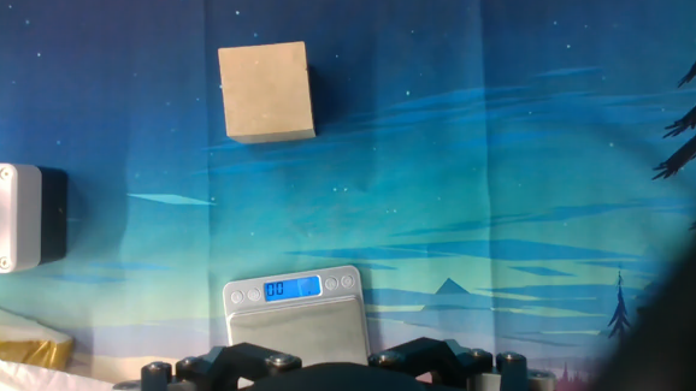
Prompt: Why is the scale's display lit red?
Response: It's lit blue, not red.

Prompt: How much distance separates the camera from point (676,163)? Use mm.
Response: 436

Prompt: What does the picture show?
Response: A view from above of a plain tan box, a silver digital scale and a white and black object on a cloth printed with a starry sky, with dark gripper parts at the bottom edge.

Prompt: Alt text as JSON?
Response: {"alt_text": "A tan box and a small digital scale on a blue-green surface printed with a night sky landscape"}

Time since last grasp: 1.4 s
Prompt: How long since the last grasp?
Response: 1.4 s

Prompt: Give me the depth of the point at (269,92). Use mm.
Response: 369

